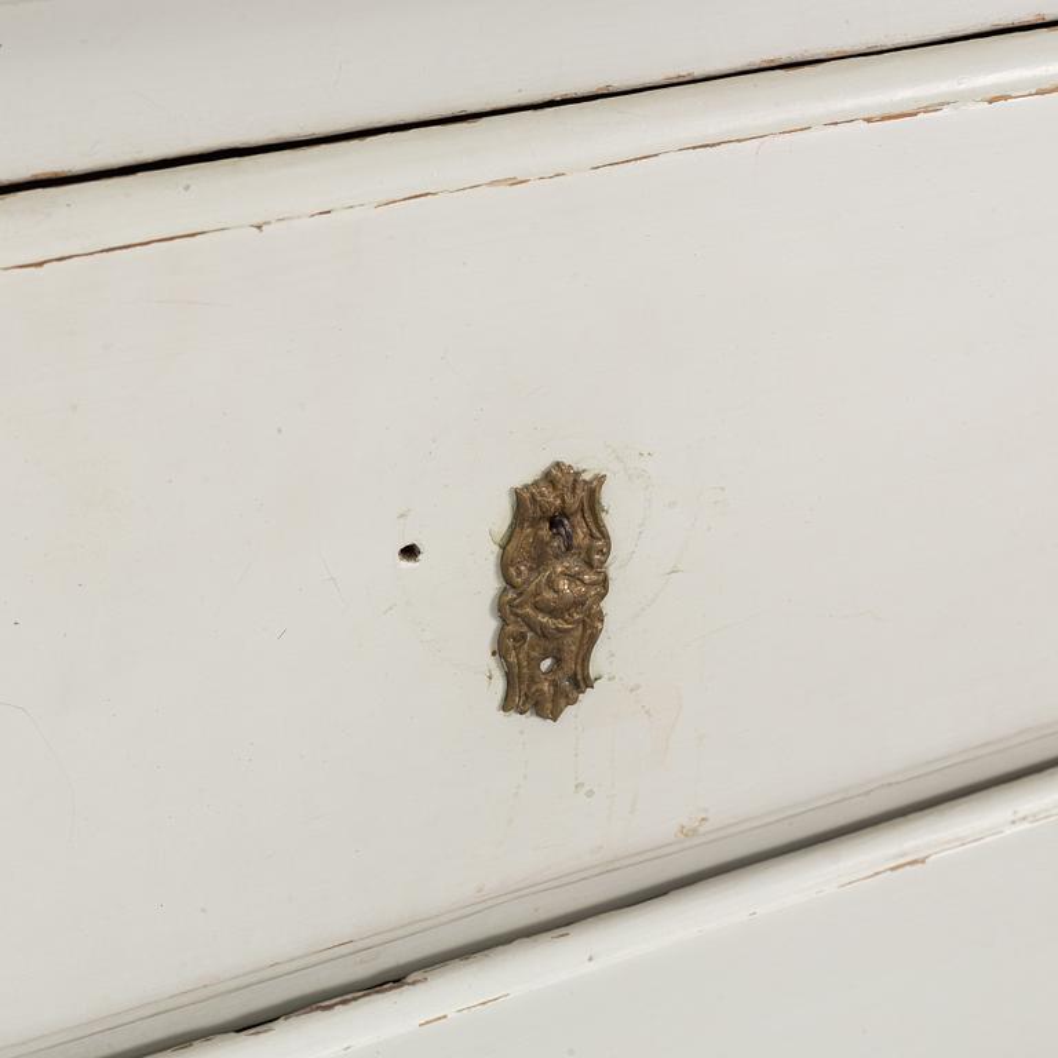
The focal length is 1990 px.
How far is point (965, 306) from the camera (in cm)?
60.1
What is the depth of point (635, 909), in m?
0.648
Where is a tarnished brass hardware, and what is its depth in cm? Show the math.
Location: (553, 590)
Edge pixels: (539, 714), (566, 463)
Apparent size = √((566 - 539)² + (714 - 463)²) = 252 px
Real size ≈ 7.3 cm
Depth = focal length × real size / apparent size = 1990 × 7.3 / 252 = 57.6 cm
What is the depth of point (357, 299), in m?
0.540
